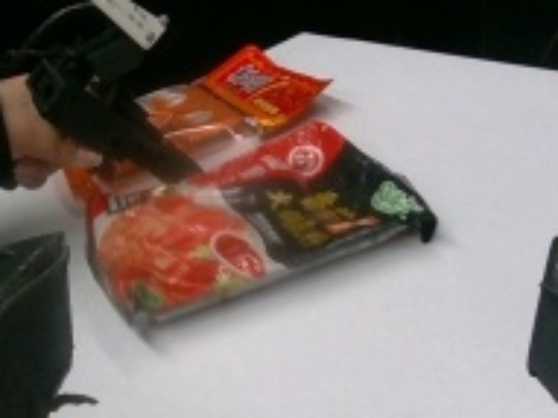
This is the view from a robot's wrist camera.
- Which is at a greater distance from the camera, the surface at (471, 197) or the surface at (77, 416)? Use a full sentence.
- Comparing how far the surface at (471, 197) and the surface at (77, 416) are from the camera, the farther is the surface at (471, 197).
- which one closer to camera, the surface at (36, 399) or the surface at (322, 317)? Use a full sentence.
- From the camera's viewpoint, the closer of the surface at (36, 399) and the surface at (322, 317) is the surface at (36, 399).
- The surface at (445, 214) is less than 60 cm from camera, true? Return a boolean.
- True
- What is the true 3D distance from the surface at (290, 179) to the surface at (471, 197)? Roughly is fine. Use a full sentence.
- The distance of the surface at (290, 179) from the surface at (471, 197) is about 12 cm.
